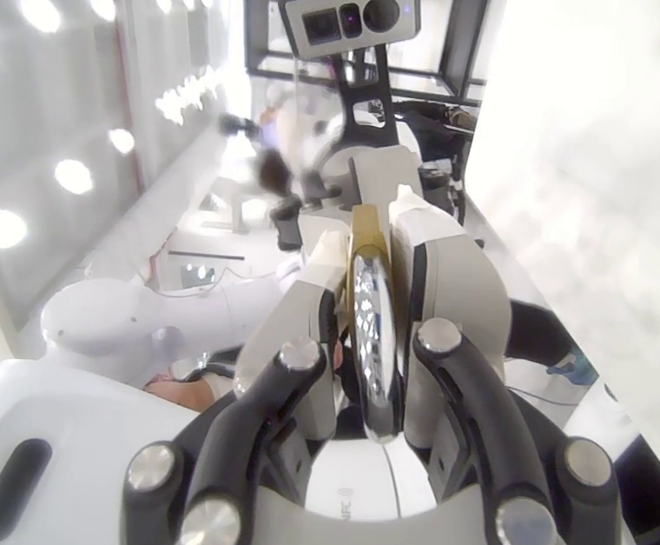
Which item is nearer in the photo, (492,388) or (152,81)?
(492,388)

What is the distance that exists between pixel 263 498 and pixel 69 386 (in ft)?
1.150

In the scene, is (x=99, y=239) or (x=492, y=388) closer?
(x=492, y=388)

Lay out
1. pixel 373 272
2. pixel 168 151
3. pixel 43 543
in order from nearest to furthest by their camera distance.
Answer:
pixel 373 272 → pixel 43 543 → pixel 168 151

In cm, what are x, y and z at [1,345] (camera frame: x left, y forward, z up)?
(346.9, 472.0, -76.7)

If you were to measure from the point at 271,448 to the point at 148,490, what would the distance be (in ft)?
0.066

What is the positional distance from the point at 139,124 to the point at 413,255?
629.4 centimetres

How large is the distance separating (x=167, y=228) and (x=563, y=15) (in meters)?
5.960

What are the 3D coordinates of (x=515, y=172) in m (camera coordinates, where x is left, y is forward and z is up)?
(-0.210, 0.449, 0.114)

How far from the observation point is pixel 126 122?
5508 millimetres

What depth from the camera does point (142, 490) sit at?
0.072 metres

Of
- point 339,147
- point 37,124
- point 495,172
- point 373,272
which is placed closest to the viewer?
point 373,272

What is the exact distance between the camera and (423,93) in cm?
141.9

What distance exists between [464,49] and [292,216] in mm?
1354

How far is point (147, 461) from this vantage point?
0.076 metres

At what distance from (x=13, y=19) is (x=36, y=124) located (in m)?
1.014

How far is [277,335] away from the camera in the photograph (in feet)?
0.314

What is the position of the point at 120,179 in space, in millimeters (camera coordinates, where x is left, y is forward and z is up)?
(2749, 5707, 1225)

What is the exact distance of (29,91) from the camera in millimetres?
4373

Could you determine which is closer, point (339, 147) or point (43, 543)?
point (339, 147)

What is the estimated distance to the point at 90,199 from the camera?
5.398 meters

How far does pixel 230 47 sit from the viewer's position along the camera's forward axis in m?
5.610

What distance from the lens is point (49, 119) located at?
15.225ft
